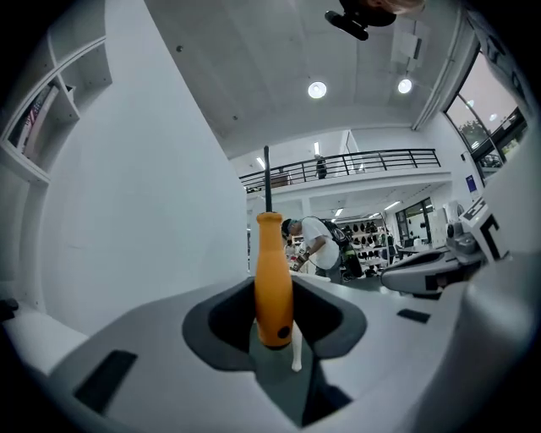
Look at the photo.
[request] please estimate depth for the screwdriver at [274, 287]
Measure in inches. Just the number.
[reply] 3.1
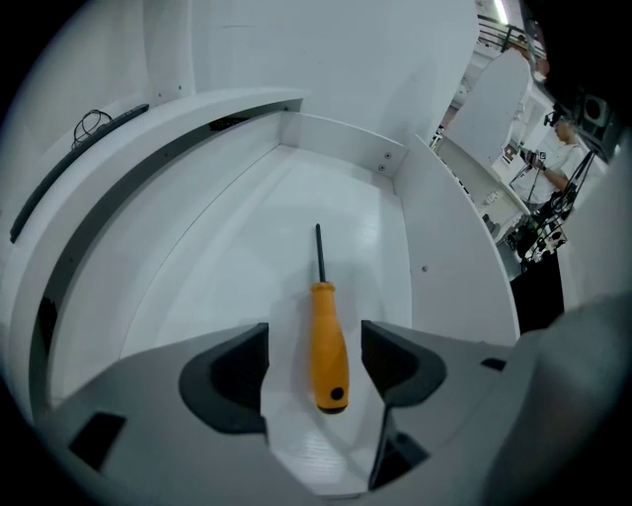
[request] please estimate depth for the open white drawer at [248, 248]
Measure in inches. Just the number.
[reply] 5.6
